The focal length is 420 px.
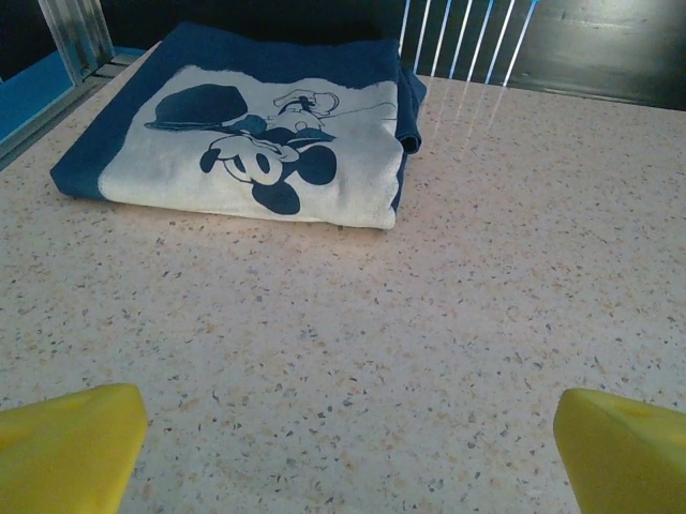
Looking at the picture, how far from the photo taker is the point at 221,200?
240 mm

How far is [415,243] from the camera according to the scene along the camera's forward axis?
0.817ft

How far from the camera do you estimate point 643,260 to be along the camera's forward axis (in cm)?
25.5

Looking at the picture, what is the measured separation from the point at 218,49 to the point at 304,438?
319 millimetres

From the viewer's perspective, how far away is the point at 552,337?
8.23 inches

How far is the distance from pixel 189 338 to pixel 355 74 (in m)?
0.24

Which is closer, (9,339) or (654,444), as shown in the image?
(654,444)

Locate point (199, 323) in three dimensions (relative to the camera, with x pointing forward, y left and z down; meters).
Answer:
(0.199, 0.068, 0.032)

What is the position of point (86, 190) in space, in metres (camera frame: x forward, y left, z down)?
(0.239, 0.148, -0.038)

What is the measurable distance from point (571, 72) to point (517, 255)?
0.27 m

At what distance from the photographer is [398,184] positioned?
0.762 ft

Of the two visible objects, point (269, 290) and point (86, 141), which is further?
point (86, 141)

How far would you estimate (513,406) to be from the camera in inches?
7.17

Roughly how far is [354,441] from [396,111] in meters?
0.20

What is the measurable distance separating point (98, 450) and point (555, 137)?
0.38 m

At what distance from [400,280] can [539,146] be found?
202 mm

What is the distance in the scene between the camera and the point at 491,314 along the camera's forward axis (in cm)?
21.7

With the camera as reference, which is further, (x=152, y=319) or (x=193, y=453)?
(x=152, y=319)

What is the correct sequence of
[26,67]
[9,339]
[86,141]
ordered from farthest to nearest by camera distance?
[26,67]
[86,141]
[9,339]

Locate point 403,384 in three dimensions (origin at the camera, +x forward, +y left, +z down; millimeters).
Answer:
(185, -27, 57)

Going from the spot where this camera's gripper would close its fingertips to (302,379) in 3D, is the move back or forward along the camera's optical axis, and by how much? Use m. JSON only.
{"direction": "forward", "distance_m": 0.090}

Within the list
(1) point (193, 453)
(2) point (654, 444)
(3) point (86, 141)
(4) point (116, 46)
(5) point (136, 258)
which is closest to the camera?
(2) point (654, 444)

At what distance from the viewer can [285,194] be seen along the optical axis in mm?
233

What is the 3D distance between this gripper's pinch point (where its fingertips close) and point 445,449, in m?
0.10

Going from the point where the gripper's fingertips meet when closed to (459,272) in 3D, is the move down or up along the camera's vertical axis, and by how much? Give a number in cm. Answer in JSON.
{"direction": "up", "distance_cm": 2.5}

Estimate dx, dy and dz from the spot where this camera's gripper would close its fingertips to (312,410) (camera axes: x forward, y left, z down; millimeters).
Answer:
(81, 14, 30)

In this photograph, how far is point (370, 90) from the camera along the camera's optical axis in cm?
30.3
